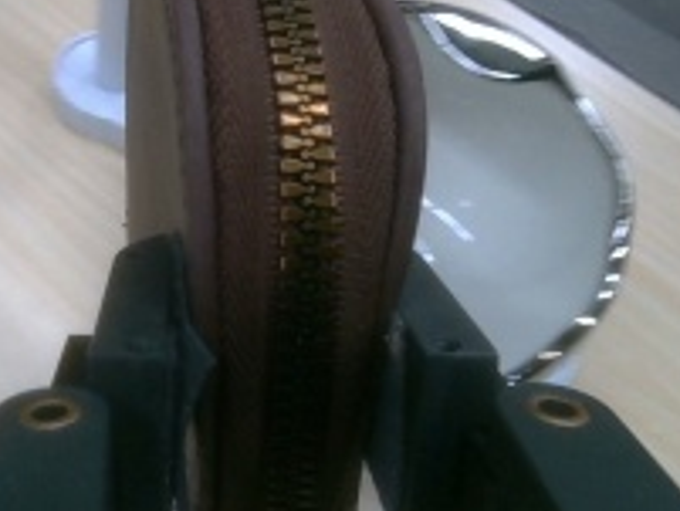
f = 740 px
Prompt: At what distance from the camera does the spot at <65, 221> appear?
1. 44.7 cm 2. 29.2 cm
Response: 2. 29.2 cm

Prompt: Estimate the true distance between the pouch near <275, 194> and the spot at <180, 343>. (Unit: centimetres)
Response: 2.0 cm

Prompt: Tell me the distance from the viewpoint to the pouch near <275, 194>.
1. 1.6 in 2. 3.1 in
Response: 2. 3.1 in

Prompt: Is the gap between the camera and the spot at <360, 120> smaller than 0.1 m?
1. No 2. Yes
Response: 2. Yes

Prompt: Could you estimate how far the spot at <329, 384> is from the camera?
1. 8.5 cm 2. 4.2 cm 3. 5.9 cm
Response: 1. 8.5 cm

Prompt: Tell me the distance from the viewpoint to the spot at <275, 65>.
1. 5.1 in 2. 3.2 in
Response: 2. 3.2 in

